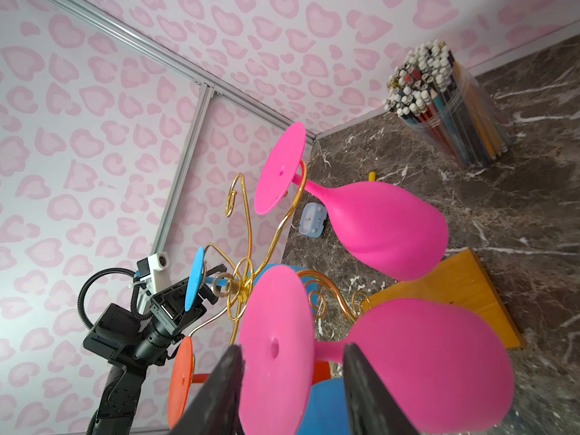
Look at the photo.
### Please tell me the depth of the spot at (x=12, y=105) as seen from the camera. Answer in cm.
59.3 cm.

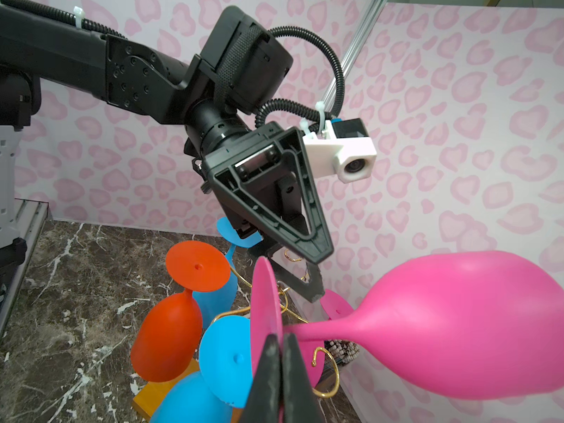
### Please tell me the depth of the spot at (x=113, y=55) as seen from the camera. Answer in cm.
21.1 cm.

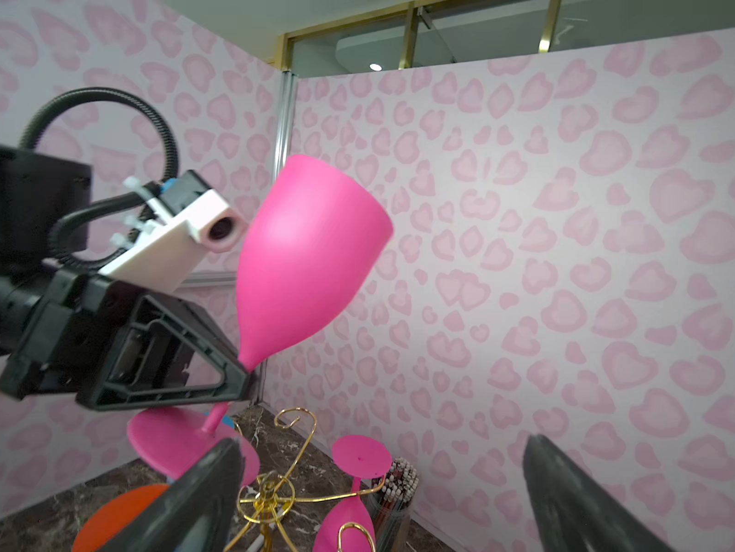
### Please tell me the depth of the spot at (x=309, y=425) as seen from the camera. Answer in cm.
92.6 cm.

